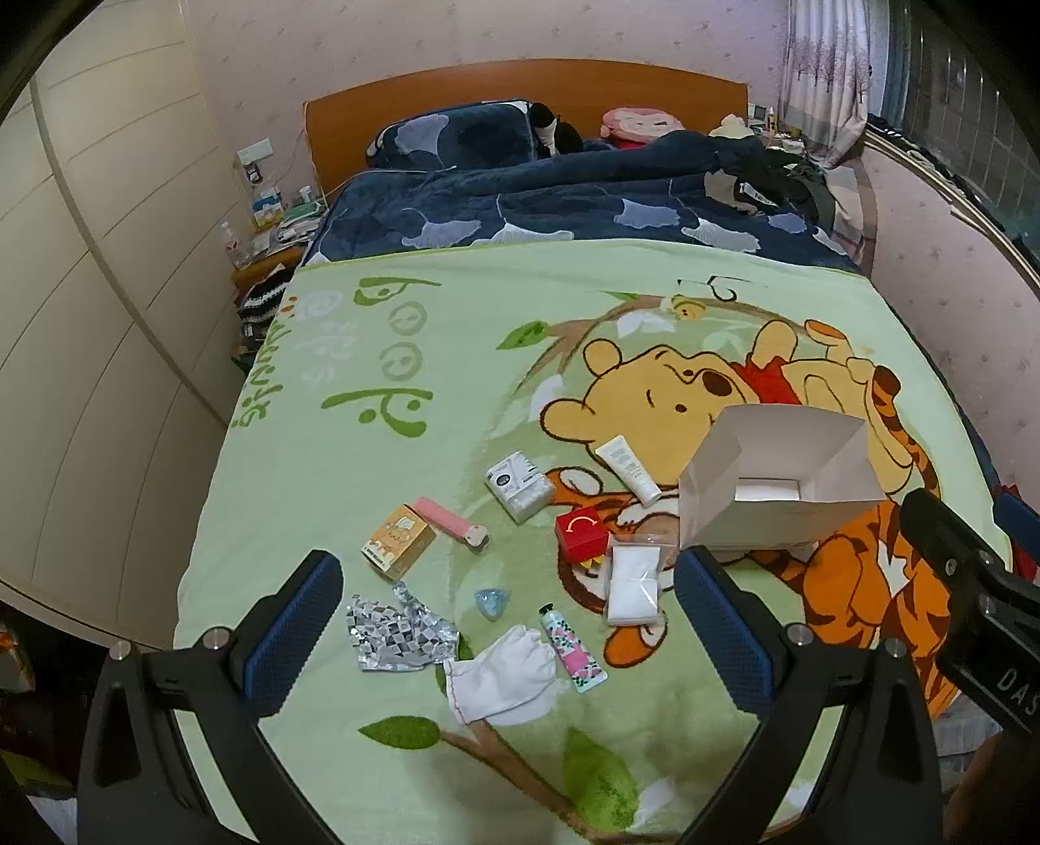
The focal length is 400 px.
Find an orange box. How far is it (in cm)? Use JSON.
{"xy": [398, 541], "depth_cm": 44.1}
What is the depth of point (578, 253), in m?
0.810
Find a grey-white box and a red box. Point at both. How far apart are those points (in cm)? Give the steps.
Grey-white box: pixel (519, 486), depth ≈ 49.0 cm
Red box: pixel (582, 535), depth ≈ 44.3 cm
Gap across the image ≈ 8.8 cm
Depth gap = 49.0 − 44.3 = 4.7 cm
Straight-line distance = √(gap across the image² + depth gap²) = √(8.8² + 4.7²) = 10.0 cm
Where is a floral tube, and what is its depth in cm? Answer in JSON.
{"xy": [572, 647], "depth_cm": 39.5}
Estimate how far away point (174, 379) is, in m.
0.957
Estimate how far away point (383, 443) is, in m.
0.572
